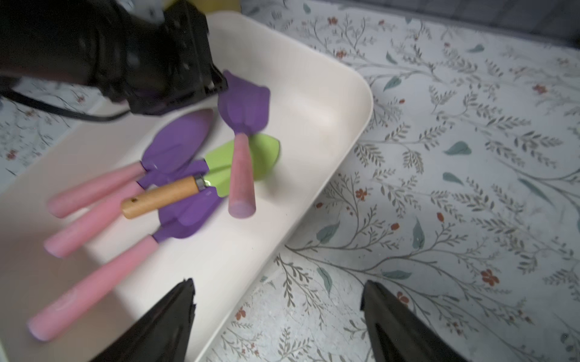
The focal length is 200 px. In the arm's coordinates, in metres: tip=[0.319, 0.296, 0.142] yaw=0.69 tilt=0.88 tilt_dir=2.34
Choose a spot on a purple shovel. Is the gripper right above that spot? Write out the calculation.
Purple shovel: pixel (244, 103)
Spot straight below the gripper: (293, 282)
Offset right in the picture ≈ -0.061 m
Offset up in the picture ≈ 0.201 m
Picture right, in the arm's axes = (cos(yaw), sin(yaw)) = (cos(0.69), sin(0.69)) = (0.771, 0.637)
Picture up, in the arm's axes = (-sin(yaw), cos(yaw)) = (-0.637, 0.771)
Move = offset right × picture right + offset up × picture up = -0.061 × (0.771, 0.637) + 0.201 × (-0.637, 0.771) = (-0.175, 0.116) m
New position = tip + move = (0.319, 0.296) + (-0.175, 0.116) = (0.144, 0.412) m
Length of the move = √((-0.175)² + 0.116²) = 0.210 m
Lined up (within 0.02 m)? 0.210 ≥ 0.02, so no
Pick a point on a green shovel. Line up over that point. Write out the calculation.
Green shovel: pixel (267, 154)
Spot straight below the gripper: (293, 282)
Offset right in the picture ≈ -0.032 m
Offset up in the picture ≈ 0.140 m
Picture right, in the arm's axes = (cos(yaw), sin(yaw)) = (cos(0.69), sin(0.69)) = (0.771, 0.637)
Picture up, in the arm's axes = (-sin(yaw), cos(yaw)) = (-0.637, 0.771)
Move = offset right × picture right + offset up × picture up = -0.032 × (0.771, 0.637) + 0.140 × (-0.637, 0.771) = (-0.114, 0.088) m
New position = tip + move = (0.319, 0.296) + (-0.114, 0.088) = (0.205, 0.384) m
Length of the move = √((-0.114)² + 0.088²) = 0.144 m
Already lined up (within 0.02 m)? 0.144 ≥ 0.02, so no
